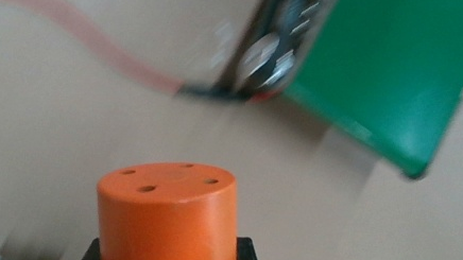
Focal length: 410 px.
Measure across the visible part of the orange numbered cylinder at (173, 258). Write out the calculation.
Physical size ≈ 4.2 cm
Opposite edges: (101, 258), (236, 258)
Size in pixels = 236 − 101 = 135 px
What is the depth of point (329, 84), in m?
0.288
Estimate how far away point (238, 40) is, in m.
0.333
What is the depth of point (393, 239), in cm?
42.1
